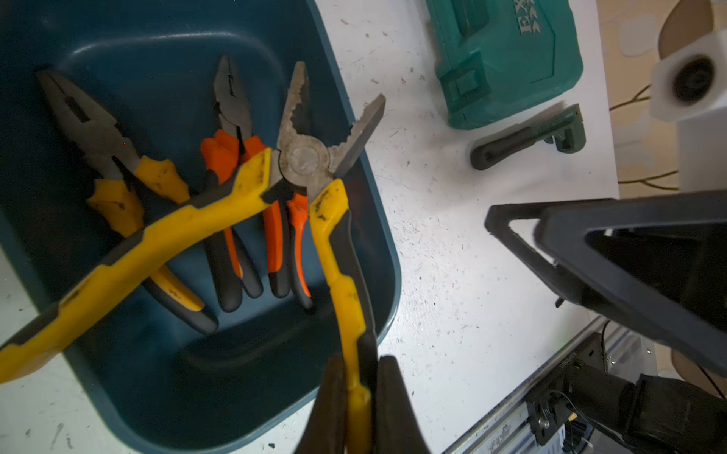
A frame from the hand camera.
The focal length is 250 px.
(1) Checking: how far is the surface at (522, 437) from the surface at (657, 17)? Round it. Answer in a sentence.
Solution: The Euclidean distance from the surface at (522, 437) to the surface at (657, 17) measures 66 centimeters.
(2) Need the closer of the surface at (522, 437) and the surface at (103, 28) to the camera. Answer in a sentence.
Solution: Between the surface at (522, 437) and the surface at (103, 28), the one closer to the camera is the surface at (103, 28).
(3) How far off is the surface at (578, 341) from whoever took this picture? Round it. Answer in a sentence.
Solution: Looking through the camera, the surface at (578, 341) is about 40 centimeters away.
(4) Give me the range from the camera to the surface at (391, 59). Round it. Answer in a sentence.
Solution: The distance from the camera to the surface at (391, 59) is 25 centimeters.
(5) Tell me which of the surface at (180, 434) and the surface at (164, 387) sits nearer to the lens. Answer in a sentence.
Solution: When the surface at (180, 434) and the surface at (164, 387) are compared by distance to the camera, the closer is the surface at (180, 434).
